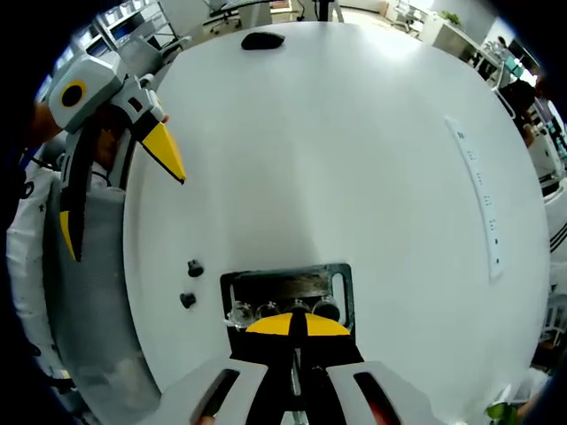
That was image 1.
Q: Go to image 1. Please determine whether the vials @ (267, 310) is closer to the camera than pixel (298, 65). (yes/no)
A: yes
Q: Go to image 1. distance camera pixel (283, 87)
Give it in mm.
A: 233
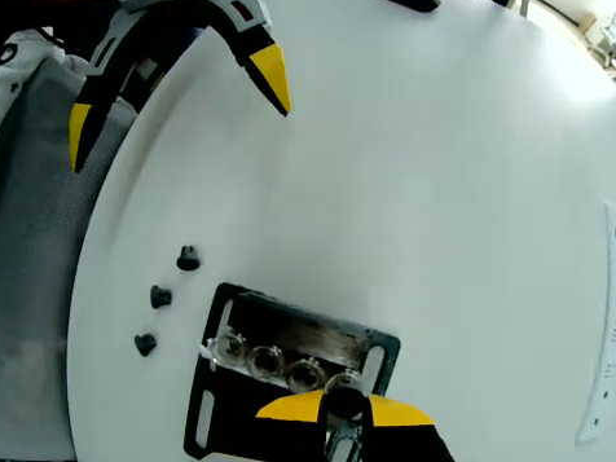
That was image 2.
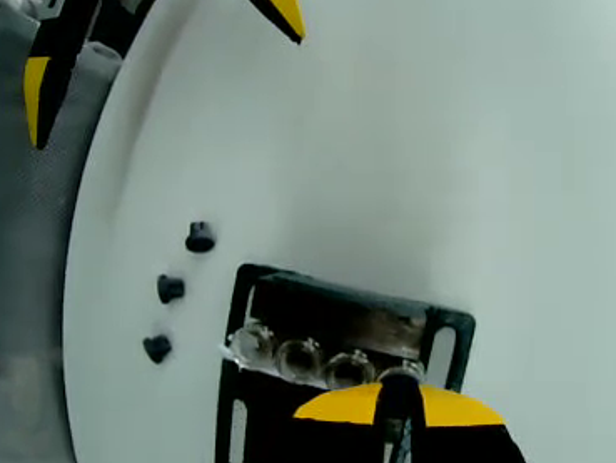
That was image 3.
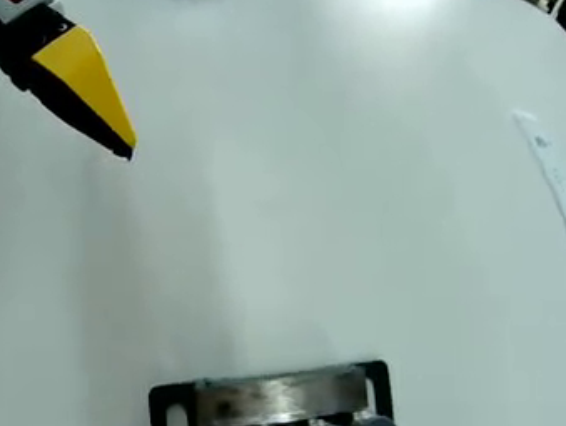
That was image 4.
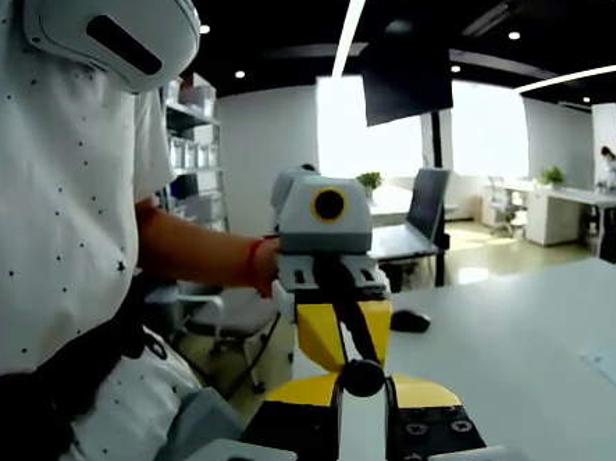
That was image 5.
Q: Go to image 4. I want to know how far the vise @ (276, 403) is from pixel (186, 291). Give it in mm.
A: 89
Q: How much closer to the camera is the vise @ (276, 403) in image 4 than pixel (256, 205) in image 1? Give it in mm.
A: 67
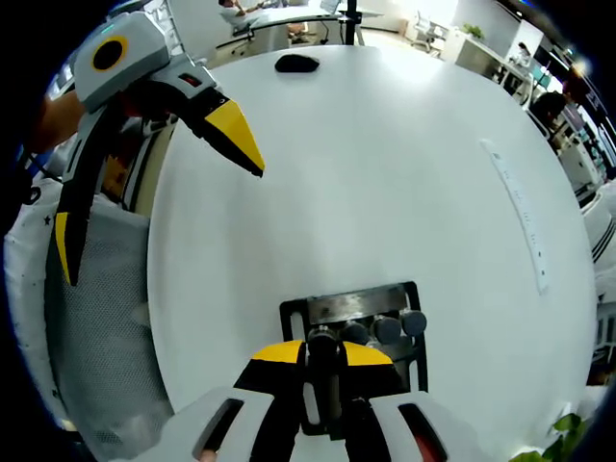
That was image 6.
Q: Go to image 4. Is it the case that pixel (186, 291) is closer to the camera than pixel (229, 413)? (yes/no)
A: no
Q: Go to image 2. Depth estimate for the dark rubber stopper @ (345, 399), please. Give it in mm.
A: 106
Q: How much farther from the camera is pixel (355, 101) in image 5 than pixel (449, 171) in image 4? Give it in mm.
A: 3873
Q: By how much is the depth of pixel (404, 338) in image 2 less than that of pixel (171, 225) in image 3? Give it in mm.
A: 56
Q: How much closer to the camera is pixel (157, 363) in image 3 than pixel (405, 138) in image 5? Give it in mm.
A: 3966
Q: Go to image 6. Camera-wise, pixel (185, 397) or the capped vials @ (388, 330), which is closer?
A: capped vials @ (388, 330)
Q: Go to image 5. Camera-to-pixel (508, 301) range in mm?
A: 642
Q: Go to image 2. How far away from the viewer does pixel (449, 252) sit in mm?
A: 190
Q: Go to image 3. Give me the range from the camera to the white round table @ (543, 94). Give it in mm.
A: 177
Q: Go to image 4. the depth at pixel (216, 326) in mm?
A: 190
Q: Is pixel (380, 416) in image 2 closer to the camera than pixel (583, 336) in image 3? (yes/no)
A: yes
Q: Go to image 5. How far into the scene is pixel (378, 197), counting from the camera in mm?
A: 3111
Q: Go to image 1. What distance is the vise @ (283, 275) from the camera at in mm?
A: 148
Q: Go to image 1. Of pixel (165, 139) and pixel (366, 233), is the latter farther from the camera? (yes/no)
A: yes
